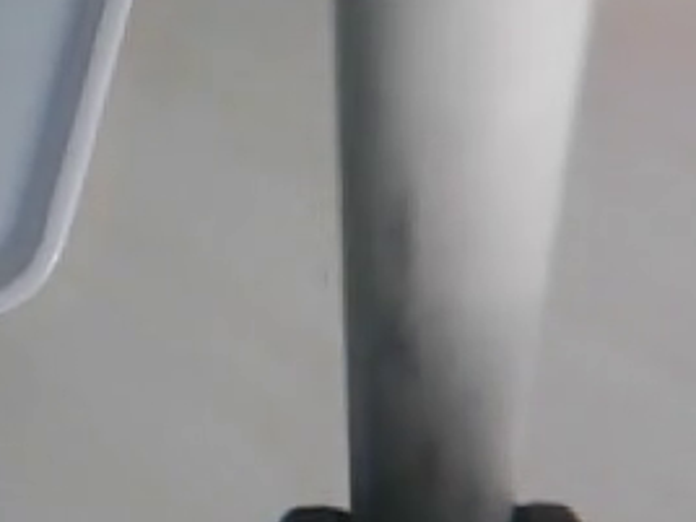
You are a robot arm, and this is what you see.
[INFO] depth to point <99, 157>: 37.4 centimeters
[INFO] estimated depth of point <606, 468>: 34.9 centimeters
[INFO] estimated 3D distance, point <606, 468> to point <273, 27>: 15.5 centimeters
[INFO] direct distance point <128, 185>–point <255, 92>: 4.6 centimeters
